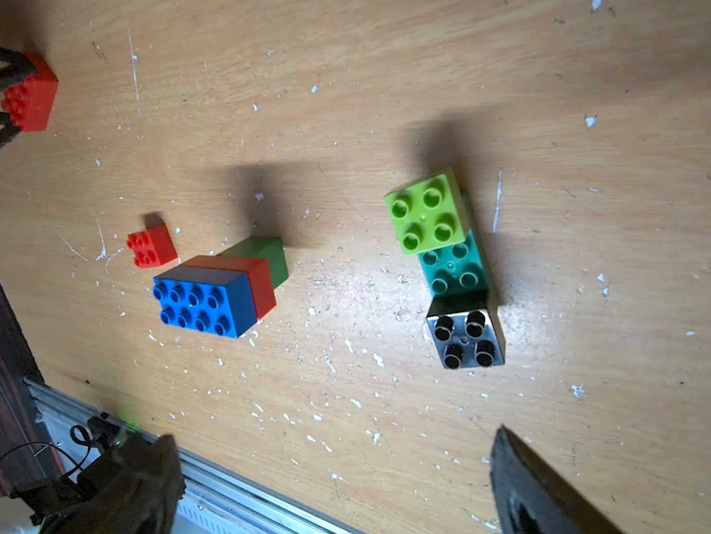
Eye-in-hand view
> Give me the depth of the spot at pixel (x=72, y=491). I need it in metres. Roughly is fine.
0.41
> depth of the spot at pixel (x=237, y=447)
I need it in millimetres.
386
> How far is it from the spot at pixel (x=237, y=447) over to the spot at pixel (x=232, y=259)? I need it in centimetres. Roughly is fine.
26
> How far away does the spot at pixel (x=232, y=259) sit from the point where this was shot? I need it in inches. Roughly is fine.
9
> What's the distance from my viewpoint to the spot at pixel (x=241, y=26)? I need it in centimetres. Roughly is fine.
21
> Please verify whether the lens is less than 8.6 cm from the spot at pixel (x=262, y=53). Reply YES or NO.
NO.
